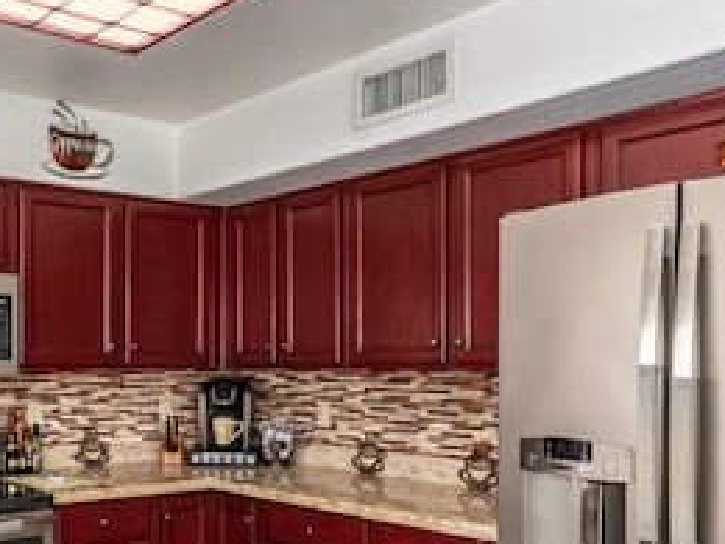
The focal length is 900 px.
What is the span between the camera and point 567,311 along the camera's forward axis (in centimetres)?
222

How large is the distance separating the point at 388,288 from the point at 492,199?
51 centimetres

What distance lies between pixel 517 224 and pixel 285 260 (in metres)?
1.58

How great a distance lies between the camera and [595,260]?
7.17 feet

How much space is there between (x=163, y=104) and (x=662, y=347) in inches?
95.7

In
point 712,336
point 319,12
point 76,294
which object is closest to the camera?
point 712,336

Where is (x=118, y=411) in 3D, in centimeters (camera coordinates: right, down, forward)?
(-111, 63, 396)

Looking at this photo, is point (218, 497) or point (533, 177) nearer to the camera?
point (533, 177)

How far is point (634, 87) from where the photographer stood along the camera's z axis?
2.73 metres

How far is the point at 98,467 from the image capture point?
369cm

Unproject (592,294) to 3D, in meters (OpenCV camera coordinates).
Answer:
(0.50, 0.06, 2.18)

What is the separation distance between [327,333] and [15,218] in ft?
4.23

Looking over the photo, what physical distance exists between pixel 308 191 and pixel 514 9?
3.71 ft

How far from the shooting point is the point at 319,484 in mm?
3472

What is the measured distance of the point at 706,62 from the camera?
2.55 meters

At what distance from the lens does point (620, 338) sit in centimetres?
212

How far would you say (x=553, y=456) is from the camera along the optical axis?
7.22 ft

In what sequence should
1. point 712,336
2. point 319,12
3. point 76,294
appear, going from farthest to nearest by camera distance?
point 76,294, point 319,12, point 712,336

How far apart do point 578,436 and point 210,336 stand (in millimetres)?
2150

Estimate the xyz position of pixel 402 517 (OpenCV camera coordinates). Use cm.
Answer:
(12, 77, 284)

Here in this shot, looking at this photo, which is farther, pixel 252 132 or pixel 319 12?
pixel 252 132

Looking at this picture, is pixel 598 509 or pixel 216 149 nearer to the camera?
pixel 598 509

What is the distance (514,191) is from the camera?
3.03 metres
